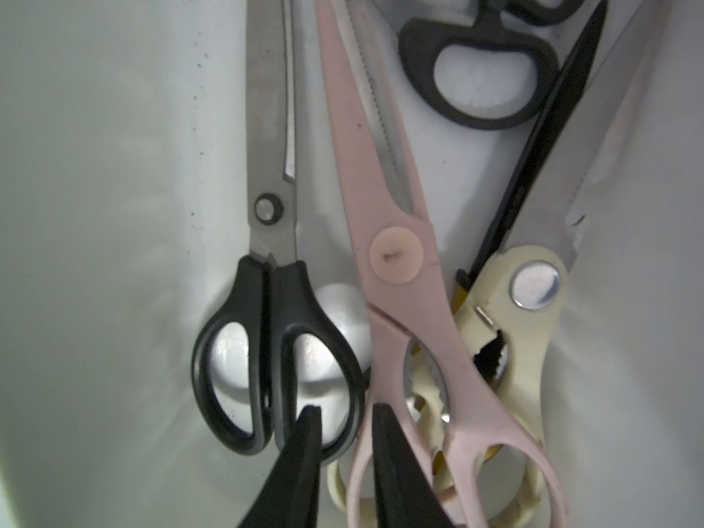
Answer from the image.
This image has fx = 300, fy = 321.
In camera coordinates, the surface at (526, 307) has a depth of 10 cm.
The camera is separated from the surface at (314, 317) by 10 cm.
The surface at (215, 182) lies at roughly 10 cm from the camera.
From the viewpoint of this photo, the surface at (334, 213) is 11 cm away.
The surface at (625, 133) sits 10 cm from the camera.
The estimated distance from the surface at (334, 213) to the surface at (215, 182) is 4 cm.
